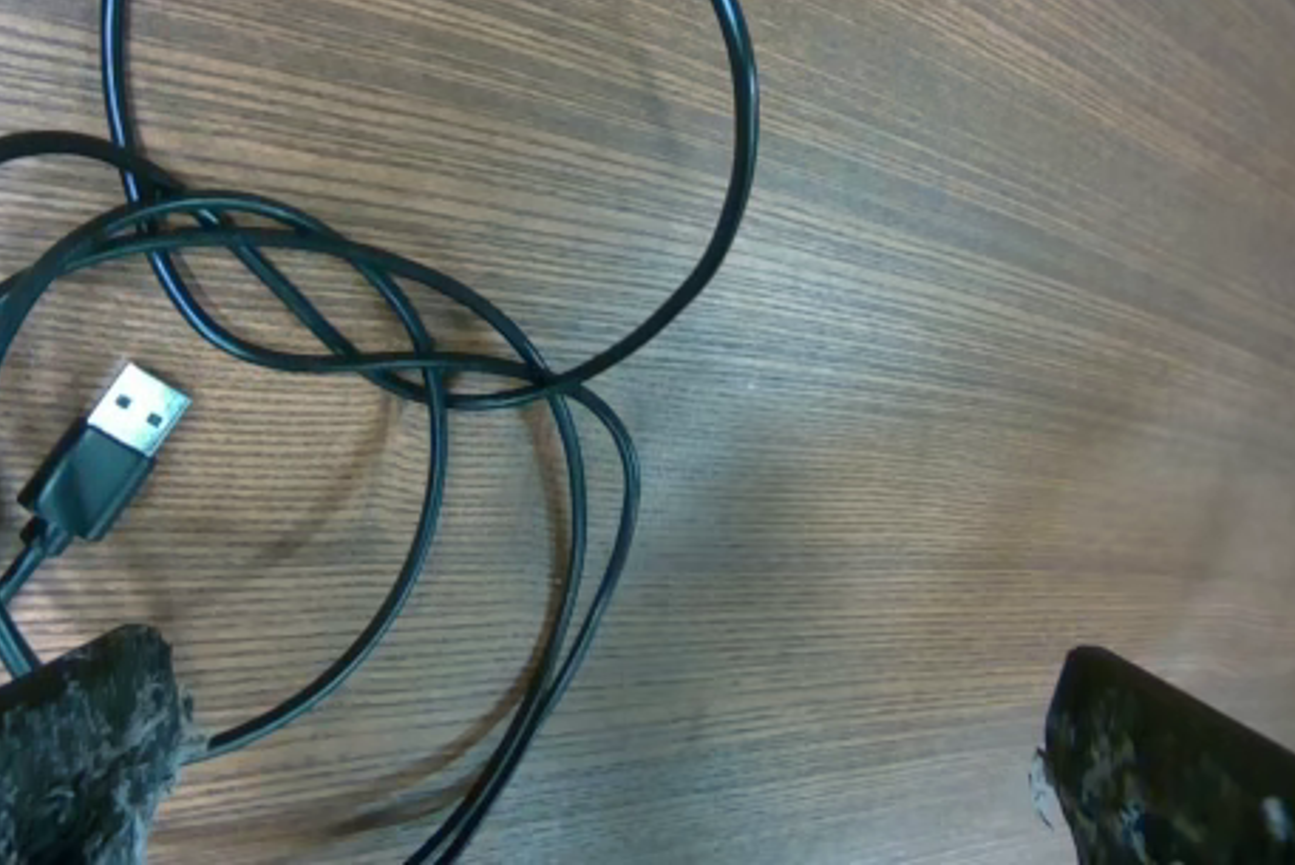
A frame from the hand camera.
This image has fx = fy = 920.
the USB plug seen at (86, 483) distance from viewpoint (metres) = 0.156
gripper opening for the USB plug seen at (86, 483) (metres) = 0.015
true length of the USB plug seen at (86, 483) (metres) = 0.032
